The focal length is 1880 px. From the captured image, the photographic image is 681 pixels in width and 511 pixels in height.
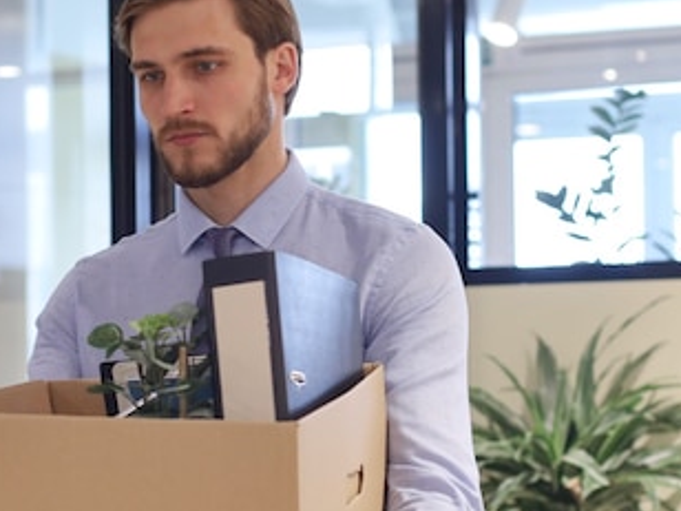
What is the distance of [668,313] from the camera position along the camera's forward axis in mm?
3996

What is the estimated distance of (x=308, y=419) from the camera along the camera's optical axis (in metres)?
1.31

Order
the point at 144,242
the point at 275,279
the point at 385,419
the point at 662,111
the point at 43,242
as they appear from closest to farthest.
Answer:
the point at 275,279 < the point at 385,419 < the point at 144,242 < the point at 43,242 < the point at 662,111

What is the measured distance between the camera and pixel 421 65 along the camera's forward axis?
4.25 m

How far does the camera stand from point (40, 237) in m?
3.34

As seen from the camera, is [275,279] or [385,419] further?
[385,419]

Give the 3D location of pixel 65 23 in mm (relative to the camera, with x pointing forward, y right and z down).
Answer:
(3394, -498, -421)

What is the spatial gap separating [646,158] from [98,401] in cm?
262

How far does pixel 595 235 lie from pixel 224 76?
2511 mm

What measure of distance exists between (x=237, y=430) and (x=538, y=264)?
2.93 metres

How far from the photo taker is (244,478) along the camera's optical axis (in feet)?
4.27

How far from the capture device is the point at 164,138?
5.62 feet

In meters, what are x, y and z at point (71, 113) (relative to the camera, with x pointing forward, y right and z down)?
(3.43, -0.49, -0.26)

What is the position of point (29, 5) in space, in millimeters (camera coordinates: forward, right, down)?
(3307, -548, -442)

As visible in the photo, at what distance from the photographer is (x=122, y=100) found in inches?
139

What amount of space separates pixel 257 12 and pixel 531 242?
2507mm

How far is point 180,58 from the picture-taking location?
67.2 inches

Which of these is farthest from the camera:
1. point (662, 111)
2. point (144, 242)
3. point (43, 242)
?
point (662, 111)

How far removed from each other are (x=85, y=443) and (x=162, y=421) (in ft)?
0.21

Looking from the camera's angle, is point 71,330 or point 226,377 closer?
point 226,377

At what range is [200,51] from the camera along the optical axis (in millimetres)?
1712

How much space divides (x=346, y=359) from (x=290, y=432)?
0.26 meters
